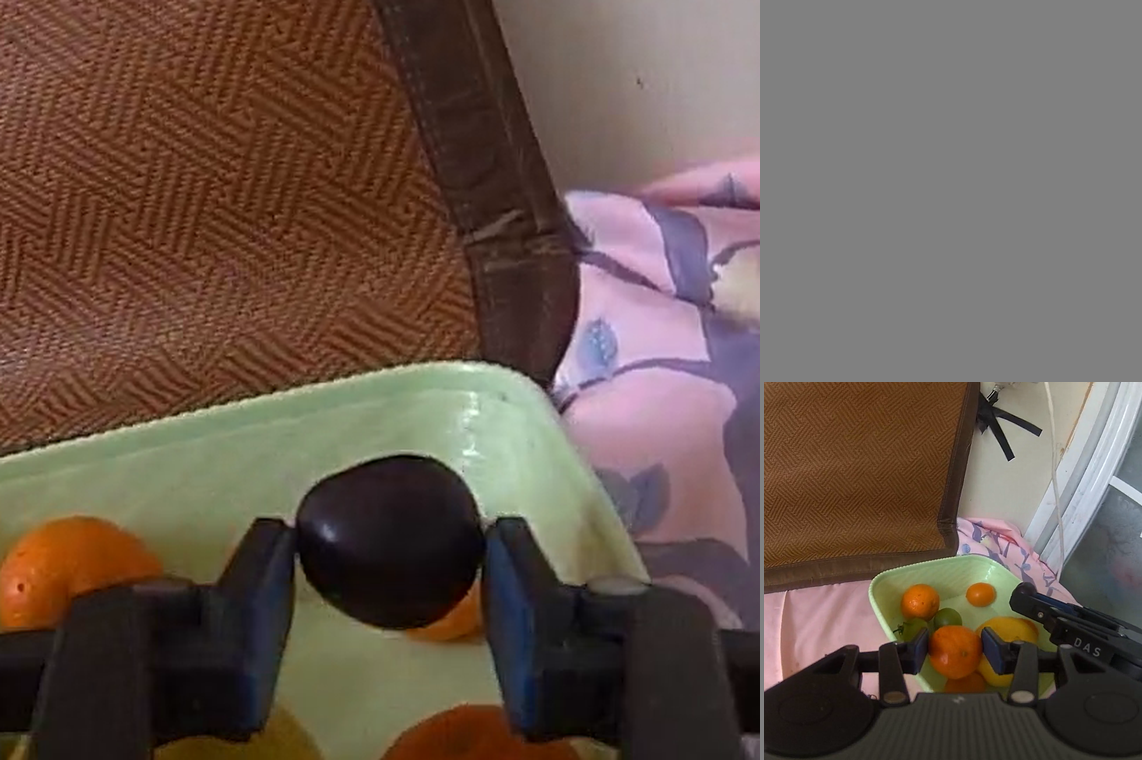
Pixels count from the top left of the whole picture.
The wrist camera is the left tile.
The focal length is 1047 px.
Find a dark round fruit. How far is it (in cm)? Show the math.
Location: (388, 544)
Opposite edges: (360, 465), (425, 627)
Size in the image = sqrt((425 - 360)**2 + (627 - 465)**2) = 175 px
Actual size ~ 2.5 cm
Distance from the camera = focal length * actual size / size in the image = 1047 * 2.5 / 175 = 15.0 cm
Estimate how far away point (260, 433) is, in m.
0.253
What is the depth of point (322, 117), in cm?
35.3
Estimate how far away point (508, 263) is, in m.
0.363
